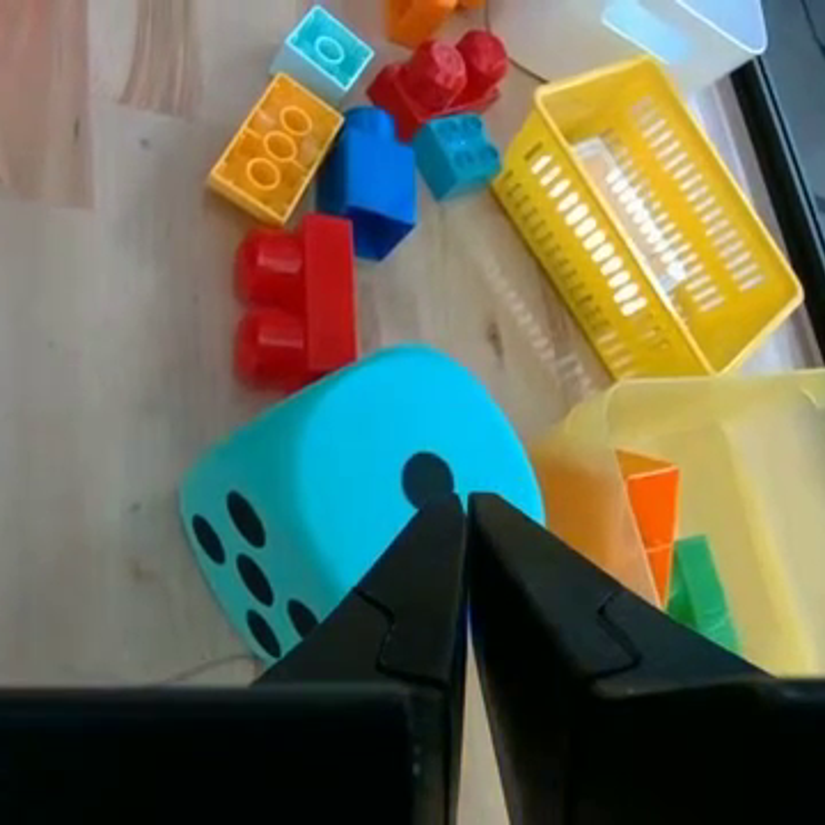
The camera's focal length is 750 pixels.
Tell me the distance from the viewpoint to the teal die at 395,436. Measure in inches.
About 8 in.

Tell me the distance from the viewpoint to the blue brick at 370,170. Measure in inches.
About 12 in.

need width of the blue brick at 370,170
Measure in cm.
About 4 cm.

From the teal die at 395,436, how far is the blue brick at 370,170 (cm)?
About 14 cm.

